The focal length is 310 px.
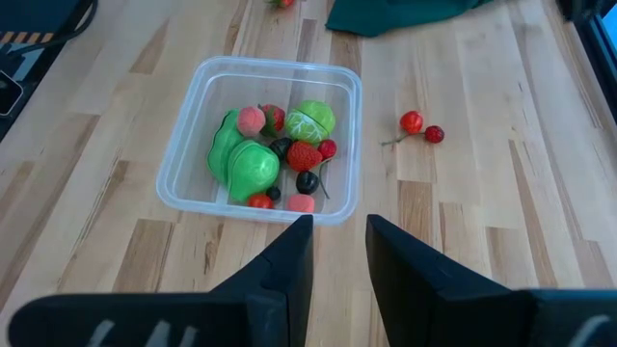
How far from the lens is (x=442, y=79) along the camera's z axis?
0.419 metres

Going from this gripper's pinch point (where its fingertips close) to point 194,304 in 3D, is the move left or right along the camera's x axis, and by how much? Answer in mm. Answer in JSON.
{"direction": "left", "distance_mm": 24}

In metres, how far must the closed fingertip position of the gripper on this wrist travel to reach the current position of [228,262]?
0.226

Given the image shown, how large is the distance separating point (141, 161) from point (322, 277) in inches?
9.43

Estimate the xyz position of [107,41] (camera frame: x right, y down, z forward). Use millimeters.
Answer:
(-291, -190, 440)

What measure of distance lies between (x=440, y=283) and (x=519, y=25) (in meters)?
0.570

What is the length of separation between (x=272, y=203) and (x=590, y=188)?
358 mm

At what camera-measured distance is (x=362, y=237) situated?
0.317 metres

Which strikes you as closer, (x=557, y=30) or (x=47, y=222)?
(x=47, y=222)

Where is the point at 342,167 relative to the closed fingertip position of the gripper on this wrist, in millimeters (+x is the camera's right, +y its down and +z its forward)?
(24, -28, 243)

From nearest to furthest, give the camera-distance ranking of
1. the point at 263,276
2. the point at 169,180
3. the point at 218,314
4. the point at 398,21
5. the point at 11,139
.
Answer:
1. the point at 218,314
2. the point at 263,276
3. the point at 169,180
4. the point at 11,139
5. the point at 398,21

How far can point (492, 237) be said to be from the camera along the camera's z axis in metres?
0.321

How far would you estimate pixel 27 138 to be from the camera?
36.4 cm

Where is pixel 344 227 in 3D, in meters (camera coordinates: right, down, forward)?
(0.034, 0.054, 0.322)

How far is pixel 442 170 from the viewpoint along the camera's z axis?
35.5 cm

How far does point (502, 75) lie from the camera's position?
426 mm

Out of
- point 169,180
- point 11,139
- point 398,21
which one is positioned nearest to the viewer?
point 169,180

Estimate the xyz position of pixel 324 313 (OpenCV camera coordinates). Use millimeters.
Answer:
(12, 127, 286)

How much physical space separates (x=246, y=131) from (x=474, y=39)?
370 millimetres

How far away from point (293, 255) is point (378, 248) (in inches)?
1.07

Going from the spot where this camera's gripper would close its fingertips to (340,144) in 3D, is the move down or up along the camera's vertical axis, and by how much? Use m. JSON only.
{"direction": "up", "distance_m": 0.055}

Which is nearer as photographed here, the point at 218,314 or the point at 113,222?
the point at 218,314

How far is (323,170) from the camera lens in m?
0.350

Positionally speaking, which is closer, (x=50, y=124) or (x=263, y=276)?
(x=263, y=276)

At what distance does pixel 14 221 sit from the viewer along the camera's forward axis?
0.319 meters

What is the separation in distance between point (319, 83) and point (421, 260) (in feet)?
1.137

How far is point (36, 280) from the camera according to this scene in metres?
0.294
